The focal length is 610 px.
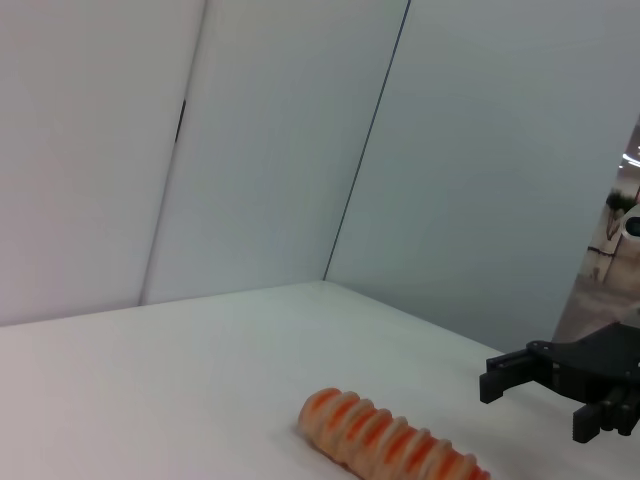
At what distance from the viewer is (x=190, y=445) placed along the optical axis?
0.420 meters

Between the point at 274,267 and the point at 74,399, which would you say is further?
the point at 274,267

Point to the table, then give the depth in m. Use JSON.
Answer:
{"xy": [315, 340], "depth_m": 0.697}

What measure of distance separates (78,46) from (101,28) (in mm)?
26

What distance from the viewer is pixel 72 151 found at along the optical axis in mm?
509

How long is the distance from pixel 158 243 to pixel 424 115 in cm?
51.4

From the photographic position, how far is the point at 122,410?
0.441 metres

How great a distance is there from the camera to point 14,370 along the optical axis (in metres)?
0.452

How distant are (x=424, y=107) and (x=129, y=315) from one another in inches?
22.73

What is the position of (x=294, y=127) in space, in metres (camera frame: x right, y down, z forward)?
(-0.024, -0.147, 0.775)

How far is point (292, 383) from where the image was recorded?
1.855 feet

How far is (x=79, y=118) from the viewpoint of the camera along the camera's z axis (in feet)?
1.651

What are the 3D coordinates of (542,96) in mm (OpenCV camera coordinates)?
(338, -216, 907)

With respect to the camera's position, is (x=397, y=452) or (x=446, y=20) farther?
(x=446, y=20)

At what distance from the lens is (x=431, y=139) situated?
965 mm

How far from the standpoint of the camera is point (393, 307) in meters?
1.003

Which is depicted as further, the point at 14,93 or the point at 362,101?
the point at 362,101

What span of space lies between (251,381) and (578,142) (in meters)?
0.626
